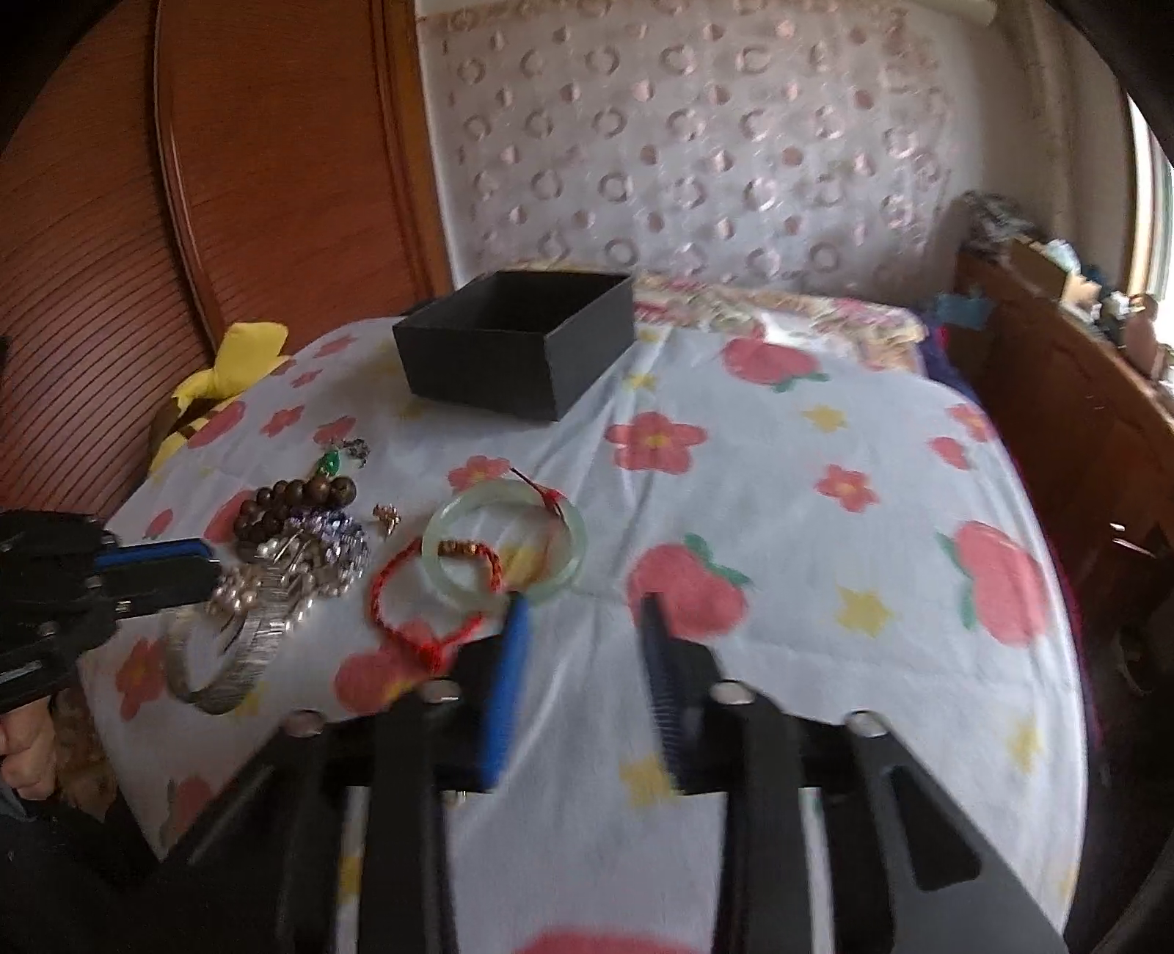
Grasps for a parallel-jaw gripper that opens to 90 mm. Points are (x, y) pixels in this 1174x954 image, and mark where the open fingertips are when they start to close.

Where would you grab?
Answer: [[537, 518], [570, 491]]

